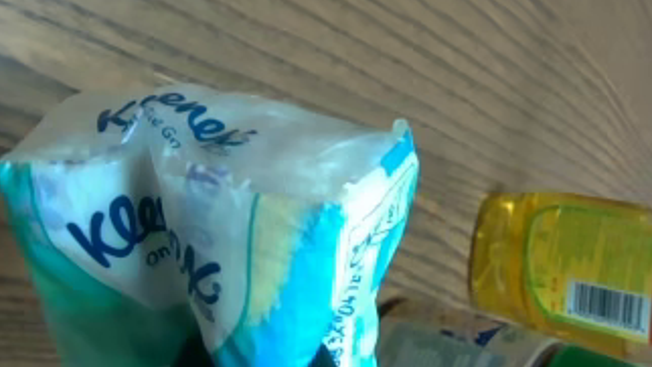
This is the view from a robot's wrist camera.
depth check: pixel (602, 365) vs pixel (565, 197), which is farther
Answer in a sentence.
Pixel (565, 197) sits farther back.
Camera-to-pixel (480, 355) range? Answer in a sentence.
Its depth is about 8.7 inches.
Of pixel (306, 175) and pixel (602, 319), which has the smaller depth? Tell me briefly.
Pixel (306, 175), I think.
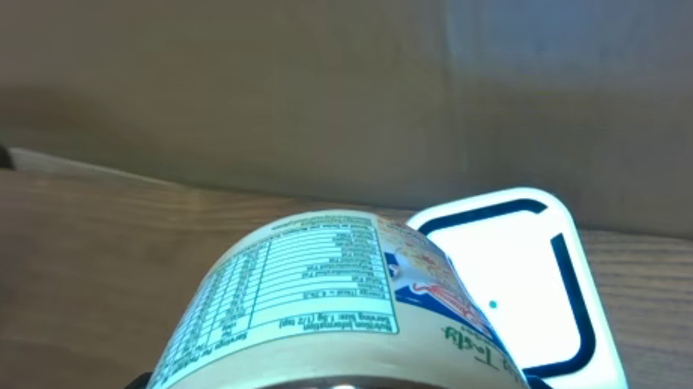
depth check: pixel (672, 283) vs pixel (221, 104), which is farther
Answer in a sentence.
Pixel (221, 104) sits farther back.
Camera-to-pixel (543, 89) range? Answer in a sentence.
Its depth is about 10.3 inches.
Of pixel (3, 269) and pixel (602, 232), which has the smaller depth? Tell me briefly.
Pixel (602, 232), I think.
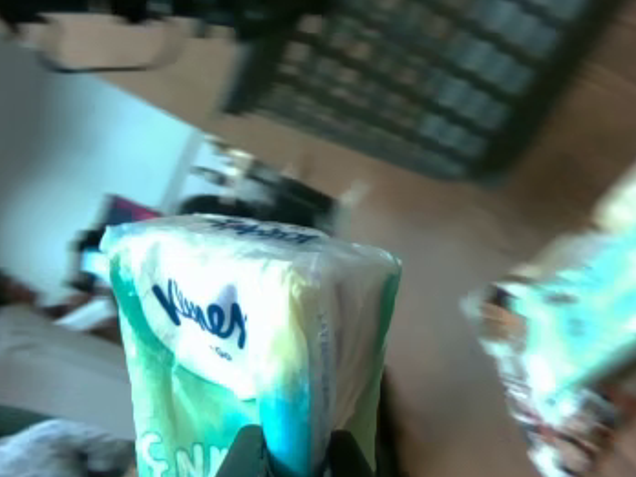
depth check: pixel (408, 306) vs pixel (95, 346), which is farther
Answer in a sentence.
Pixel (408, 306) sits farther back.
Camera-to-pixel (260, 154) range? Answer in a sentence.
Its depth is about 36.5 inches.
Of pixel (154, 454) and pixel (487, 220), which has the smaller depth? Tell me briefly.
Pixel (154, 454), I think.
